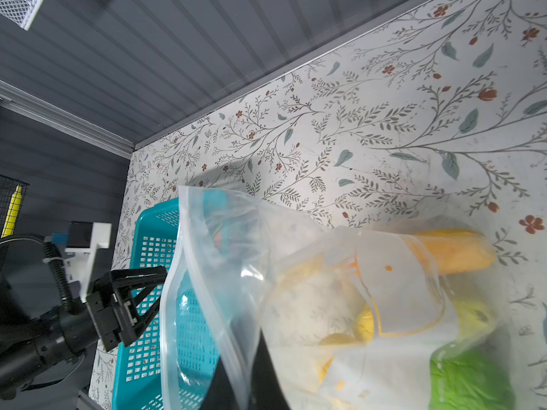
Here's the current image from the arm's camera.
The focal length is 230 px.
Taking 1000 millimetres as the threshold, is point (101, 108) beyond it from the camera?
no
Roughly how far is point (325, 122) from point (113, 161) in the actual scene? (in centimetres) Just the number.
75.5
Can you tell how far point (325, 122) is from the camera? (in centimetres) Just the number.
41.4
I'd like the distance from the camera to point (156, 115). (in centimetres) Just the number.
66.5
